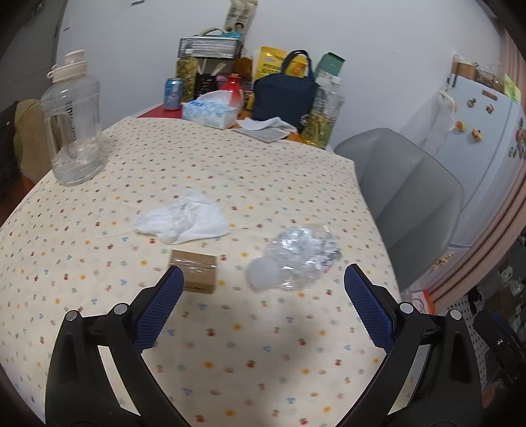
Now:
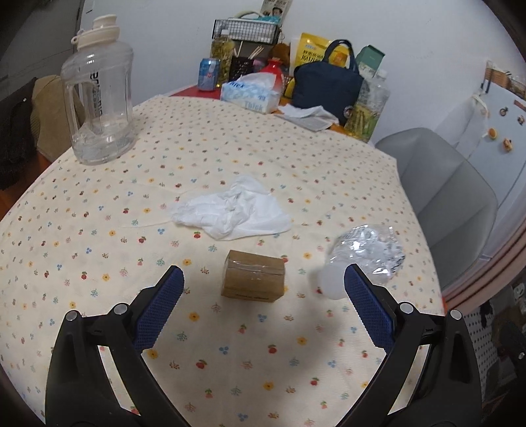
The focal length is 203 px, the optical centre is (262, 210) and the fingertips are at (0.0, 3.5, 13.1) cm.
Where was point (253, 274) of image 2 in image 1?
[191, 269]
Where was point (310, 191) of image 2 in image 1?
[255, 198]
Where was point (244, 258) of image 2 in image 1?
[183, 256]
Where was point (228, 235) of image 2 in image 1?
[176, 240]
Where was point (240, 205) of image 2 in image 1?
[185, 214]
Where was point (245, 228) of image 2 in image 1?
[189, 233]
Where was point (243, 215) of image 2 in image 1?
[187, 223]
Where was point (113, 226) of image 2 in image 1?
[87, 237]
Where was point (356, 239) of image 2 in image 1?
[288, 237]
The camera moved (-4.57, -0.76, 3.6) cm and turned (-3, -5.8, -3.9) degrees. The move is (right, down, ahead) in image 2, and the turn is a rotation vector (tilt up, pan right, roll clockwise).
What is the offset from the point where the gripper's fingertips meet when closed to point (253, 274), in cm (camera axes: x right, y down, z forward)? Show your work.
In image 1: (191, 269)
Lens distortion: too large to triangulate
Estimated depth ≈ 14.4 cm
Right of the camera ≈ -0.7 cm
Down from the camera ≈ 4.7 cm
Offset = (right, down, depth) − fingertips = (-0.7, 4.7, 14.4) − (0.0, 3.5, 13.1) = (-0.7, 1.2, 1.3) cm
Would the fingertips close on that exact spot? maybe
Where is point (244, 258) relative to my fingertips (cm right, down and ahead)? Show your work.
In image 1: (183, 256)
Lens distortion: too large to triangulate
Estimated depth ≈ 14.9 cm
Right of the camera ≈ -1.4 cm
Down from the camera ≈ 3.7 cm
Offset = (right, down, depth) − fingertips = (-1.4, 3.7, 14.9) − (0.0, 3.5, 13.1) = (-1.4, 0.2, 1.8) cm
Would the fingertips close on that exact spot? no
